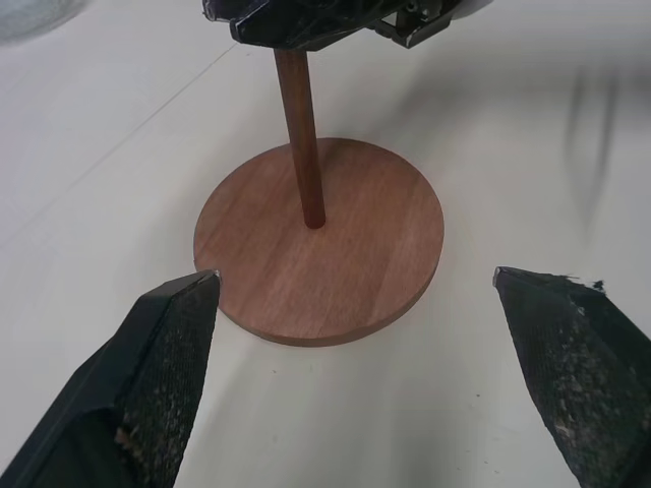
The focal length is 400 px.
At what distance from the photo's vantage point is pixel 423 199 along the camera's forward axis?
221mm

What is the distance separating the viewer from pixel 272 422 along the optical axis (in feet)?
0.568

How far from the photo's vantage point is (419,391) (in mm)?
174

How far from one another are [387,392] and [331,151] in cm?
14.6

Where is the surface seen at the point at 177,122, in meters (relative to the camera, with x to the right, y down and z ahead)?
(-0.113, -0.095, 0.305)

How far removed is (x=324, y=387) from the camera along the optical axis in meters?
0.179

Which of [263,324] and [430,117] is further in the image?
[430,117]

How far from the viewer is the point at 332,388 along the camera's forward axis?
179 mm

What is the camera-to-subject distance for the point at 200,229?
226 millimetres

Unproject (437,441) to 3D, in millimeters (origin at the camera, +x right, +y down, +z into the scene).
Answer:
(46, 80, 161)

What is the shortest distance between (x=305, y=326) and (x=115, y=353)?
12.7cm

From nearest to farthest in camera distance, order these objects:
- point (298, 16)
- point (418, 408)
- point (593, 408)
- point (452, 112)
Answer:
point (593, 408) → point (298, 16) → point (418, 408) → point (452, 112)

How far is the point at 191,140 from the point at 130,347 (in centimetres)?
25.2

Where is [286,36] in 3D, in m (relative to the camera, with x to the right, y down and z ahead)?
(-0.011, -0.061, 0.115)

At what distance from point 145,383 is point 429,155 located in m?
0.230

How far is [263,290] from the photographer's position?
0.657ft

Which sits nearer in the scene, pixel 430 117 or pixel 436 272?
pixel 436 272

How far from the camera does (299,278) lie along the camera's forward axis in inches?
7.93

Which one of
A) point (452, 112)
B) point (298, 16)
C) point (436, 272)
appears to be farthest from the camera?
point (452, 112)

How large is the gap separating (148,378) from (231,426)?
0.125 meters

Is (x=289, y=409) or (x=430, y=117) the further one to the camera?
(x=430, y=117)

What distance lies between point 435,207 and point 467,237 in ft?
0.078

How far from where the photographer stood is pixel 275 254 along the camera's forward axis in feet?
0.692
